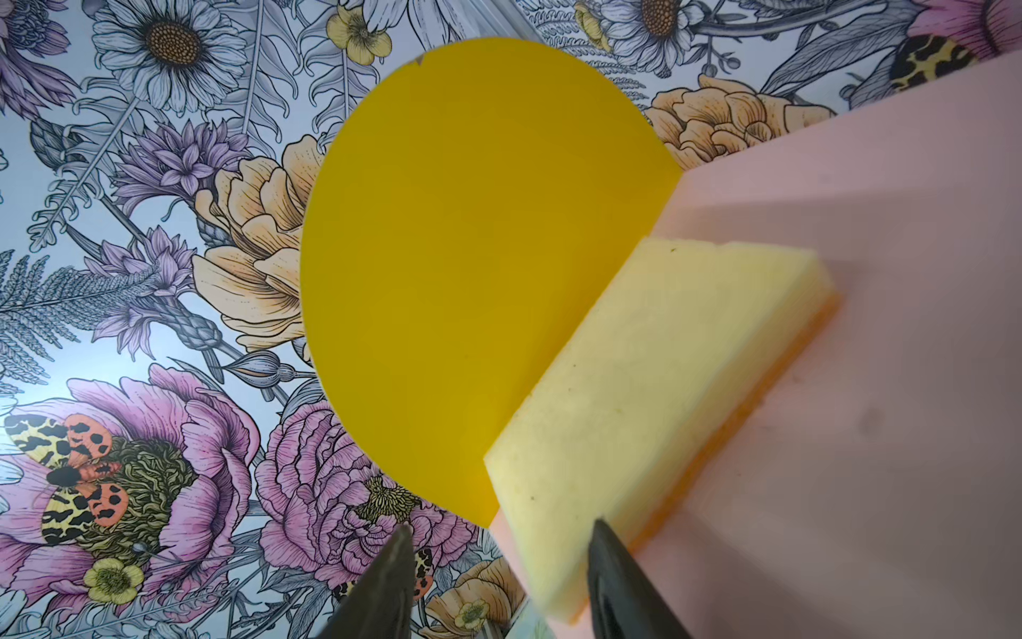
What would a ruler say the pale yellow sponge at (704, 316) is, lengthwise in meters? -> Roughly 0.113 m.
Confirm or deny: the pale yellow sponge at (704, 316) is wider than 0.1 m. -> No.
